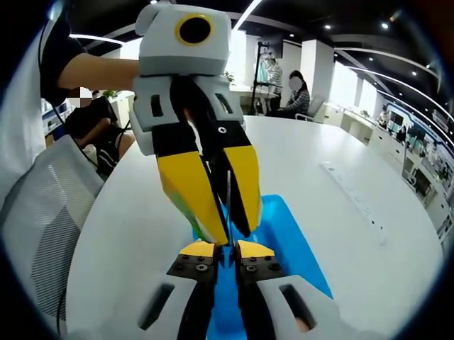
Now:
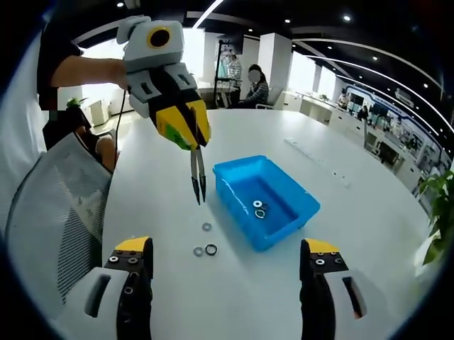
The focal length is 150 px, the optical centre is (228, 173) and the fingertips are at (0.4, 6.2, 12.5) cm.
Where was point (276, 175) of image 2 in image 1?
[288, 228]
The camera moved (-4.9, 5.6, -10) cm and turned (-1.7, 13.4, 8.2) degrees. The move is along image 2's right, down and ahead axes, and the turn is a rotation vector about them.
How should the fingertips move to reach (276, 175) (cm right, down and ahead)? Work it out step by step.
Same point in image 1: (288, 228)
Lens distortion: too large to triangulate
Estimated depth ~ 28.8 cm
Right of the camera ~ 9.5 cm
Down from the camera ~ 0.4 cm
Offset = (right, down, depth) - fingertips = (9.5, 0.4, 28.8) - (0.4, 6.2, 12.5) = (9.1, -5.8, 16.3) cm
Between the fingers? no
